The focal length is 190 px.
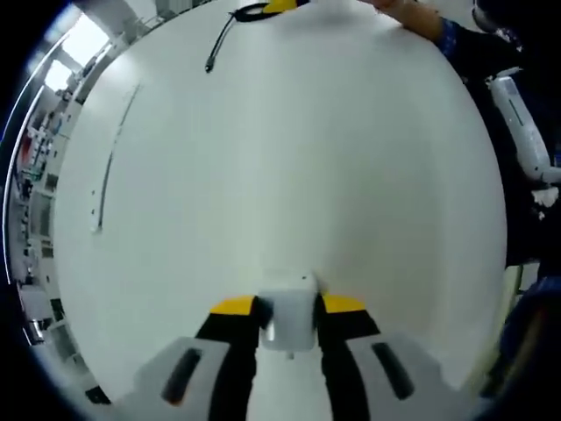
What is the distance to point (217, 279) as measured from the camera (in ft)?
0.47

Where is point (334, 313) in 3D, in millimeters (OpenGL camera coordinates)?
(26, -52, -80)

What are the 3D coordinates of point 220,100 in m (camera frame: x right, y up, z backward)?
(-0.069, 0.119, -0.168)

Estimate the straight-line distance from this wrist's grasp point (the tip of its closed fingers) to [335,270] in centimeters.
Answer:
4.2

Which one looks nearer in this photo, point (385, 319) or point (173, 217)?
point (385, 319)

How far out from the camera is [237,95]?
16.6cm

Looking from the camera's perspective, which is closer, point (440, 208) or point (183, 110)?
point (440, 208)

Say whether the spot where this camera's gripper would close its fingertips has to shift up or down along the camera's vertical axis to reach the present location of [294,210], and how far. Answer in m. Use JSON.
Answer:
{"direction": "up", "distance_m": 0.050}

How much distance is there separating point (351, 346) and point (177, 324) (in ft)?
0.58

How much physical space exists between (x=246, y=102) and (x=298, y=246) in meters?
0.15

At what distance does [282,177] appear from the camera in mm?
146

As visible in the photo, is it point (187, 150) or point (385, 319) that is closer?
point (385, 319)

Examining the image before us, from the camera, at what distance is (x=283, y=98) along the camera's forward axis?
157 millimetres

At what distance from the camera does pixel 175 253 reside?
5.97 inches

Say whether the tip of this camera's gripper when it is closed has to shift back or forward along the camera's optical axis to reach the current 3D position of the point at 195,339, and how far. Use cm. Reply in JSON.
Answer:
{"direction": "back", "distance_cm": 6.6}

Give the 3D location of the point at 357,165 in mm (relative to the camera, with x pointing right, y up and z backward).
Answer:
(60, 36, -138)

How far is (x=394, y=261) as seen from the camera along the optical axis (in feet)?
0.41

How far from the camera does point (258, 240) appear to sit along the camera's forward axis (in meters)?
0.14

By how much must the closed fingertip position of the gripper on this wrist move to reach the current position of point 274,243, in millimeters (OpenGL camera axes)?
(-4, 25, -15)

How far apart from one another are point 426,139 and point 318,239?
147mm

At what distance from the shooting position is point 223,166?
0.15m

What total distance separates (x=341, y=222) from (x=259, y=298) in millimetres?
81

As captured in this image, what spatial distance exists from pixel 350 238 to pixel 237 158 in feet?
0.38

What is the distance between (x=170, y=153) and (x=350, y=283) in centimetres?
21.5

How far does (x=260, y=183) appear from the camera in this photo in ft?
0.48
